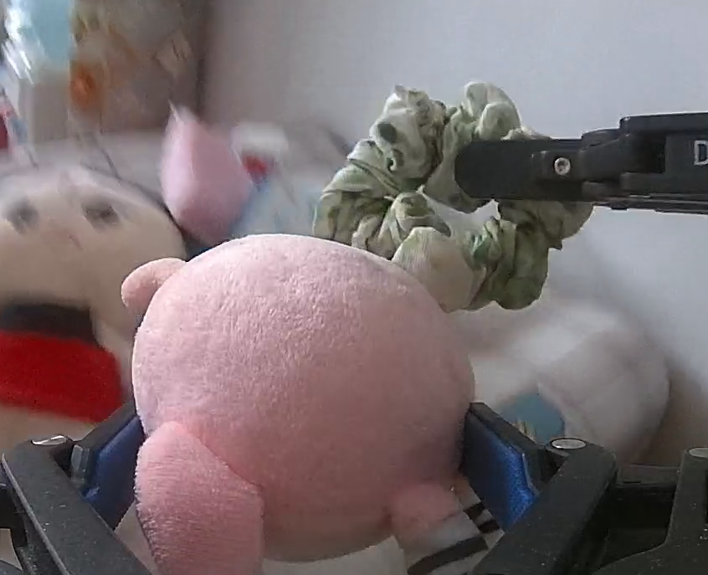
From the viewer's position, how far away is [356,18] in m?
0.622

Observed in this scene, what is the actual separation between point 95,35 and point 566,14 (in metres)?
0.635

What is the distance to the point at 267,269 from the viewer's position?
0.409 feet

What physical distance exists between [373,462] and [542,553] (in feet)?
0.157

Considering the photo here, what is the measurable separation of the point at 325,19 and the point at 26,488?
669 mm

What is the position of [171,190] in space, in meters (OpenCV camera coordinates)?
(-0.103, -0.055, 0.344)

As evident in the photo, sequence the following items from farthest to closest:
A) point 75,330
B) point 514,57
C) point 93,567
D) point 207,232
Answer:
point 514,57 > point 207,232 > point 75,330 > point 93,567

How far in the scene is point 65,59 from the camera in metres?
0.901

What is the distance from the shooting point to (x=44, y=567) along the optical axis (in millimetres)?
68

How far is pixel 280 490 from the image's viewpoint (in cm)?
11.0

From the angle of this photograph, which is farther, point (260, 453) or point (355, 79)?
point (355, 79)

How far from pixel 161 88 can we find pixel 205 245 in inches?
22.85

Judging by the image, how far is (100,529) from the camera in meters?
0.074

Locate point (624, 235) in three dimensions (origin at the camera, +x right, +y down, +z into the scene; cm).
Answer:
(20.2, -3.7, 43.8)

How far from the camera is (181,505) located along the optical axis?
0.331ft

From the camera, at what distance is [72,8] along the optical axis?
0.772 meters

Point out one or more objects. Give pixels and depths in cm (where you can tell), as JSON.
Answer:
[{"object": "round pink plush toy", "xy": [301, 374], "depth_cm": 11.3}, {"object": "green patterned scrunchie", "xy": [393, 182]}]

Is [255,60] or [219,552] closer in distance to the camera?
[219,552]
